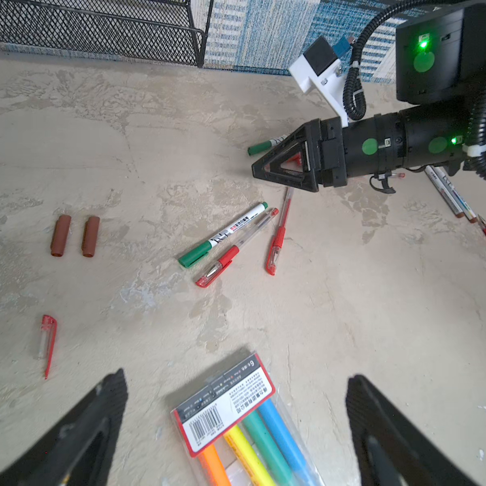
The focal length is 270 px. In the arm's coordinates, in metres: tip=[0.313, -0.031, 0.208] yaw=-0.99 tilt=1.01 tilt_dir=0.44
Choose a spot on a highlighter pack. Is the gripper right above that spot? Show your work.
Highlighter pack: at (244, 444)
Where the gripper would land: (188, 399)
Offset right in the image: about 0.052 m
Offset up in the image: about -0.033 m
Image right, in the arm's axes = (cos(yaw), sin(yaw)) = (cos(-0.99), sin(-0.99)) = (0.549, -0.836)
Image up, in the arm's axes = (-sin(yaw), cos(yaw)) = (0.836, 0.549)
Move = offset right * image right + offset up * image up = 0.052 * (0.549, -0.836) + (-0.033) * (0.836, 0.549) = (0.001, -0.062) m
Goal = tip + move = (0.313, -0.031) + (0.001, -0.062) = (0.314, -0.093) m
Distance to move = sqrt(0.001^2 + (-0.062)^2) = 0.062 m
Lined up (within 0.02 m)? 0.062 >= 0.02, so no
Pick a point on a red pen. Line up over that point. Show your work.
Red pen: at (276, 244)
Where the gripper would land: (188, 399)
Offset right in the image: about 0.099 m
Offset up in the image: about 0.162 m
Image right, in the arm's axes = (cos(yaw), sin(yaw)) = (cos(-0.99), sin(-0.99)) = (0.549, -0.836)
Image up, in the arm's axes = (-sin(yaw), cos(yaw)) = (0.836, 0.549)
Move = offset right * image right + offset up * image up = 0.099 * (0.549, -0.836) + 0.162 * (0.836, 0.549) = (0.190, 0.006) m
Goal = tip + move = (0.313, -0.031) + (0.190, 0.006) = (0.503, -0.025) m
Distance to move = sqrt(0.190^2 + 0.006^2) = 0.190 m
Already lined up (within 0.02 m)? 0.190 >= 0.02, so no
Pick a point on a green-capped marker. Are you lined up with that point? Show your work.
Green-capped marker: at (192, 257)
Where the gripper would land: (188, 399)
Offset right in the image: about -0.006 m
Offset up in the image: about 0.132 m
Image right, in the arm's axes = (cos(yaw), sin(yaw)) = (cos(-0.99), sin(-0.99)) = (0.549, -0.836)
Image up, in the arm's axes = (-sin(yaw), cos(yaw)) = (0.836, 0.549)
Move = offset right * image right + offset up * image up = -0.006 * (0.549, -0.836) + 0.132 * (0.836, 0.549) = (0.107, 0.077) m
Goal = tip + move = (0.313, -0.031) + (0.107, 0.077) = (0.420, 0.046) m
Distance to move = sqrt(0.107^2 + 0.077^2) = 0.132 m
Lined up (within 0.02 m)? 0.132 >= 0.02, so no
